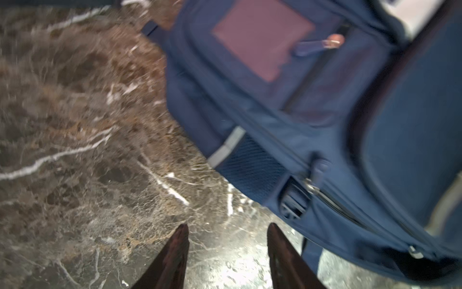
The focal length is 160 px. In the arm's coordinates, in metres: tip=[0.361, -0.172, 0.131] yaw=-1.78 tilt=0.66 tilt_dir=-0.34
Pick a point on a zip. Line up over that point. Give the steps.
Zip: at (328, 54)
Going straight down, the gripper lands at: (218, 200)
Gap right in the picture ≈ 0.100 m
Gap up in the picture ≈ 0.136 m
Picture right, in the arm's axes = (cos(yaw), sin(yaw)) = (cos(-1.78), sin(-1.78)) = (-0.208, -0.978)
Picture up, in the arm's axes = (-sin(yaw), cos(yaw)) = (0.978, -0.208)
Move = gap right × picture right + gap up × picture up = 0.100 × (-0.208, -0.978) + 0.136 × (0.978, -0.208) = (0.112, -0.126) m
Target = tip + move = (0.361, -0.172) + (0.112, -0.126) = (0.473, -0.298) m
Distance to move = √(0.112² + (-0.126)²) = 0.169 m
Lined up to begin with (within 0.02 m)? 0.169 ≥ 0.02, so no
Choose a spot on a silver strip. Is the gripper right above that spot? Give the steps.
Silver strip: at (223, 152)
Going straight down, the gripper lands at: (218, 200)
Gap right in the picture ≈ 0.004 m
Gap up in the picture ≈ 0.054 m
Picture right, in the arm's axes = (cos(yaw), sin(yaw)) = (cos(-1.78), sin(-1.78)) = (-0.208, -0.978)
Picture up, in the arm's axes = (-sin(yaw), cos(yaw)) = (0.978, -0.208)
Move = gap right × picture right + gap up × picture up = 0.004 × (-0.208, -0.978) + 0.054 × (0.978, -0.208) = (0.052, -0.015) m
Target = tip + move = (0.361, -0.172) + (0.052, -0.015) = (0.413, -0.187) m
Distance to move = √(0.052² + (-0.015)²) = 0.054 m
Lined up (within 0.02 m)? 0.054 ≥ 0.02, so no
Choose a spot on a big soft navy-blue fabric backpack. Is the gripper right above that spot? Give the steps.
Big soft navy-blue fabric backpack: at (316, 105)
Going straight down, the gripper lands at: (218, 200)
Gap right in the picture ≈ 0.084 m
Gap up in the picture ≈ 0.088 m
Picture right, in the arm's axes = (cos(yaw), sin(yaw)) = (cos(-1.78), sin(-1.78)) = (-0.208, -0.978)
Picture up, in the arm's axes = (-sin(yaw), cos(yaw)) = (0.978, -0.208)
Move = gap right × picture right + gap up × picture up = 0.084 × (-0.208, -0.978) + 0.088 × (0.978, -0.208) = (0.069, -0.100) m
Target = tip + move = (0.361, -0.172) + (0.069, -0.100) = (0.430, -0.272) m
Distance to move = √(0.069² + (-0.100)²) = 0.121 m
Lined up (within 0.02 m)? 0.121 ≥ 0.02, so no
